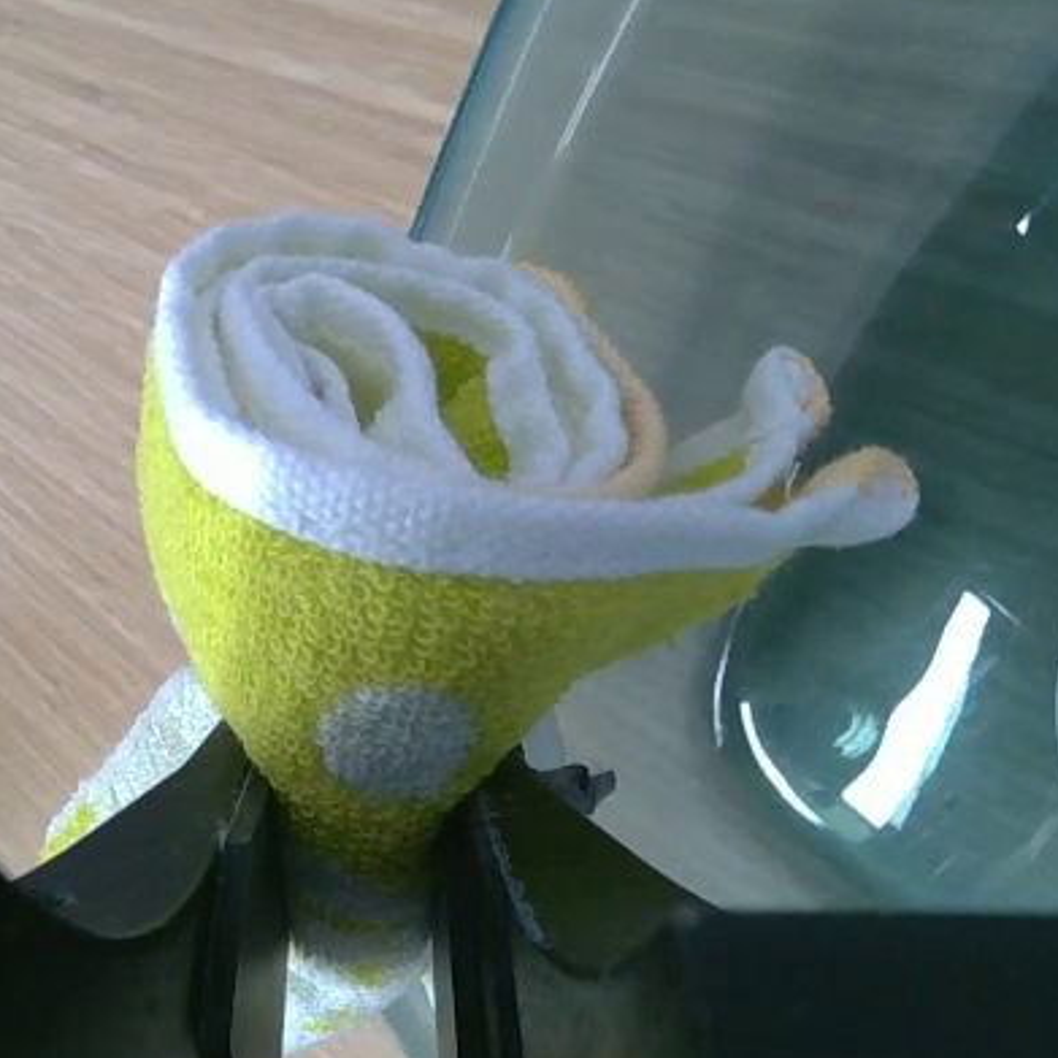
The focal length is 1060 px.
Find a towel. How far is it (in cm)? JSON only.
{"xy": [426, 507], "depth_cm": 8.2}
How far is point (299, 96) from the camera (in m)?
0.265
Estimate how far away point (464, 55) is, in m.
0.230
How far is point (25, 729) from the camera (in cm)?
45.4
